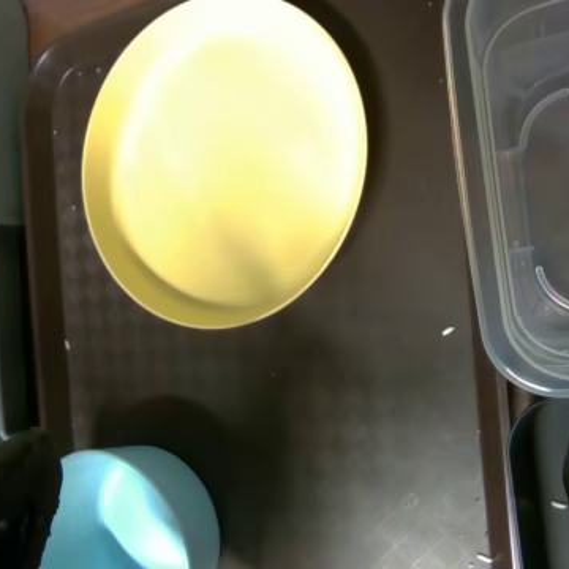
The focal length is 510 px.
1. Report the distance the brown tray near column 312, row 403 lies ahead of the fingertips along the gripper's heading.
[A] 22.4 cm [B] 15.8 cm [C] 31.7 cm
B
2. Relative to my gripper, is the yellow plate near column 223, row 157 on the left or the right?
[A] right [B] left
B
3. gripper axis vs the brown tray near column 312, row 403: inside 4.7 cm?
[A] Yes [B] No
B
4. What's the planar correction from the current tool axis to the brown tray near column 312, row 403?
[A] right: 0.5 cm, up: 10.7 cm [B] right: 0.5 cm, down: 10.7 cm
B
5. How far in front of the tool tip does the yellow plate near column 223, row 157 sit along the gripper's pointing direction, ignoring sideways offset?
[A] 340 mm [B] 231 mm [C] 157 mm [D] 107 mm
B
